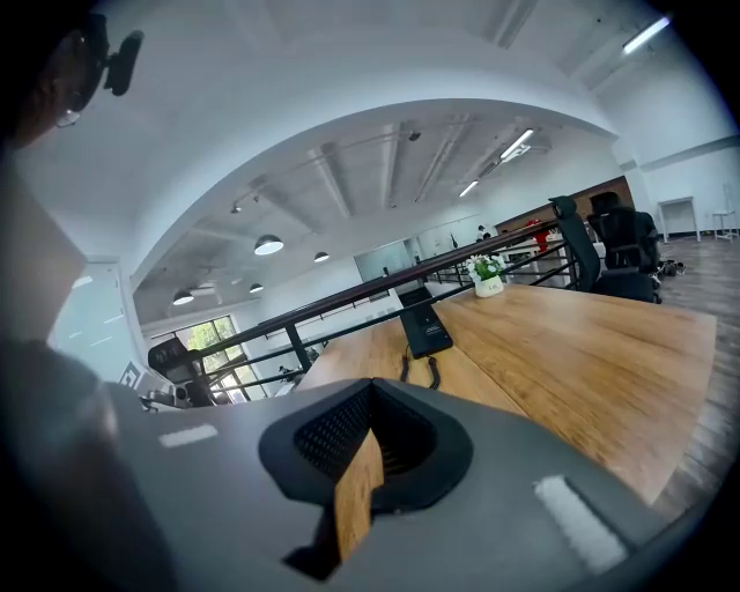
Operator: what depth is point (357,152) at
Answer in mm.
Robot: 3055 mm
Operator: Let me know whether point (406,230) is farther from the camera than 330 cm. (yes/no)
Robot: yes
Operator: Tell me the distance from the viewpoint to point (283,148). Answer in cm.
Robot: 98.2 cm
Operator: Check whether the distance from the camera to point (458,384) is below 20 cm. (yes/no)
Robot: no
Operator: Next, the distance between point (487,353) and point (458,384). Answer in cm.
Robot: 12.0 cm
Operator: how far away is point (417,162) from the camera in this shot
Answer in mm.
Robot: 3777 mm
